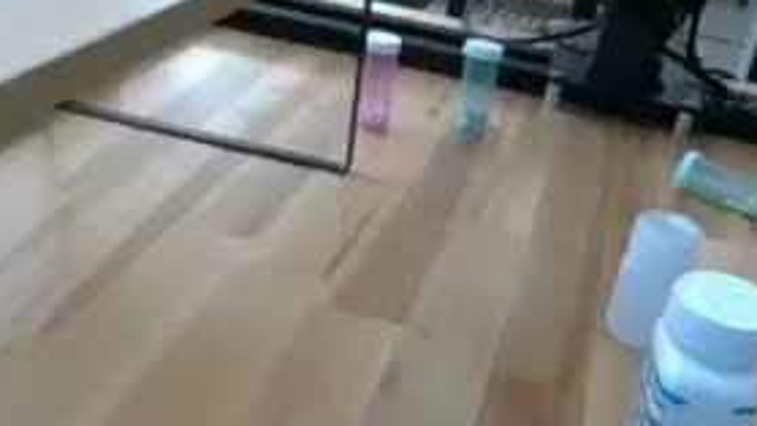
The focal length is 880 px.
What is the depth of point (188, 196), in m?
0.48
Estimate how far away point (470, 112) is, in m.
0.63
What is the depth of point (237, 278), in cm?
42.0
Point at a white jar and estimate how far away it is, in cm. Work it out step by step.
Location: (698, 397)
Edges: (642, 378), (754, 410)
Size in pixels = √((754 − 642)² + (410 − 378)²) = 116 px
Real size ≈ 4.0 cm
Depth = focal length × real size ÷ size in pixels = 880 × 4.0 ÷ 116 = 30.3 cm
